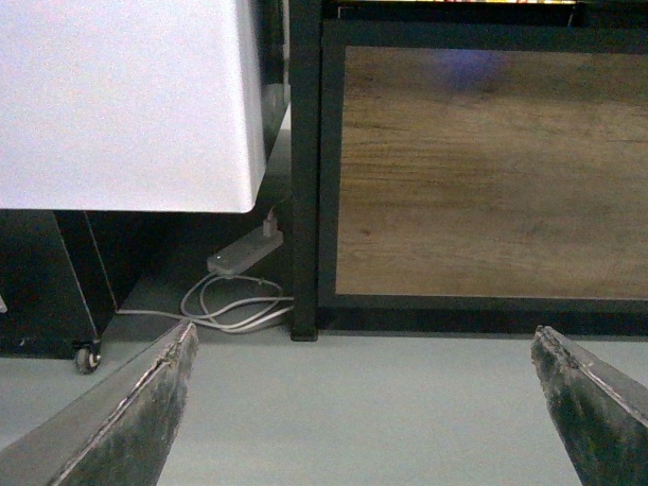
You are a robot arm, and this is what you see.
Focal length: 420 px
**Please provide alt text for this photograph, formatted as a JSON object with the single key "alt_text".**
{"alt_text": "A grey floor in front of dark-framed furniture with a wood-grain panel, a white surface and a coiled cable"}

**How much distance separates the camera from the caster wheel at x=86, y=359? (in cm)**
~76.7 cm

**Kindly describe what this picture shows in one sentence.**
The picture shows a low indoor view of a grey floor, with dark-framed furniture, a wood-grain panel, a power strip with a coiled white cable, and two gripper fingers at the lower edges.

**Would you say the spot at x=522, y=239 sits under 160 cm away from the camera? Return a boolean.**
True

**From where the camera is, is the spot at x=322, y=263 the more distant one compared to the spot at x=430, y=154? Return a boolean.**
True

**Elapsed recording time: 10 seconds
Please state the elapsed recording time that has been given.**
The elapsed recording time is 10 seconds.

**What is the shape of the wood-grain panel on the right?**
The visible part of the wood-grain panel is rectangular.

**Can you tell how far the spot at x=581, y=228 is from the camera? (in cm)**
~69.2 cm

